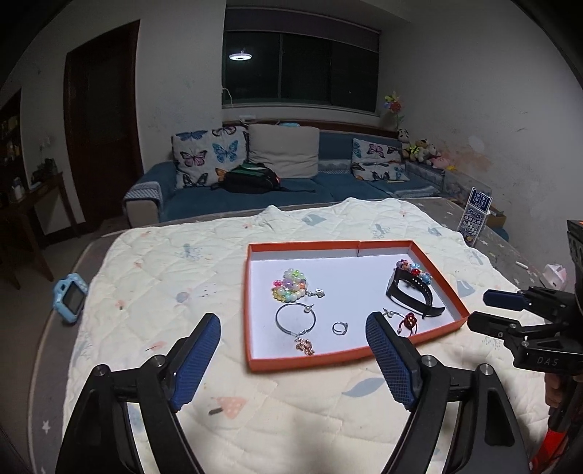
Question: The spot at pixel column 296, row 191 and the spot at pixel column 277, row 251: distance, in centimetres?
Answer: They're about 124 cm apart.

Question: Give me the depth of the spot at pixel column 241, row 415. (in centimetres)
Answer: I'd estimate 17 cm.

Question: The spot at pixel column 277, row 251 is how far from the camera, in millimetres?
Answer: It's roughly 348 mm from the lens.

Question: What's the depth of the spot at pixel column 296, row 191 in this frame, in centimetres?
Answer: Close to 151 cm.

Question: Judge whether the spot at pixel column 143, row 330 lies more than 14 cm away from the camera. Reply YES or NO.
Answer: YES

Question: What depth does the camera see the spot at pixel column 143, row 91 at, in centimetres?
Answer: Roughly 120 cm from the viewpoint.

